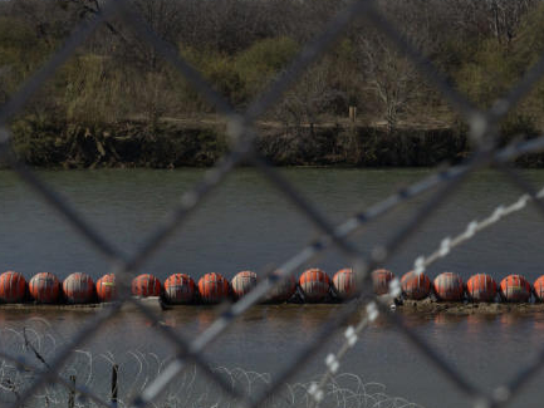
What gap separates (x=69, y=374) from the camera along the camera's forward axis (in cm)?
1676

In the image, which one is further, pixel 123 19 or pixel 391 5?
pixel 391 5

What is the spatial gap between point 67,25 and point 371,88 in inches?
631

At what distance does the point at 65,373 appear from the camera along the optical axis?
1681 cm

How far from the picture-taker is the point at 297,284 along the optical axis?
1026 inches

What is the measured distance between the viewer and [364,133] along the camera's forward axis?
5557 cm

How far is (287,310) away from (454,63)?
35.8 m

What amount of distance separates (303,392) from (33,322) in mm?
10818

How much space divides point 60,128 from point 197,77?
55231 millimetres

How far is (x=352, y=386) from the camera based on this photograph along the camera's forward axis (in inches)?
702

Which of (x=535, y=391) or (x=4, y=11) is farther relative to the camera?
(x=4, y=11)

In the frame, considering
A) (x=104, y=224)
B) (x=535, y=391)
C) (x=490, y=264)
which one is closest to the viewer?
(x=535, y=391)

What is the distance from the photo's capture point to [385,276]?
78.3 feet

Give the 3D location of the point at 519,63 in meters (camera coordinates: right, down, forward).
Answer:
(11.22, -6.39, 57.90)

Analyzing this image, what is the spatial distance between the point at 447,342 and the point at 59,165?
118 ft

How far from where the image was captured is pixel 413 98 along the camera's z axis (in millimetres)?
56257

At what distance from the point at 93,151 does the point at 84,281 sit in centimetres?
3049

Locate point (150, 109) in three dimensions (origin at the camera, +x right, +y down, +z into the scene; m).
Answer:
(-5.32, -4.11, 56.90)

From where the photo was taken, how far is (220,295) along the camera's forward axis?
25719mm

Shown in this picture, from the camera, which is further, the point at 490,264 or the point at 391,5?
the point at 391,5

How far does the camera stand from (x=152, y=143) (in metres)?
55.9

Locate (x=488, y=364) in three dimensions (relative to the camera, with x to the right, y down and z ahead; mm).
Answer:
(3405, 2533, 19946)

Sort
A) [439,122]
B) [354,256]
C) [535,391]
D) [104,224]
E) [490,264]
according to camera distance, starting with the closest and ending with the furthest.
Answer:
[354,256] → [535,391] → [490,264] → [104,224] → [439,122]
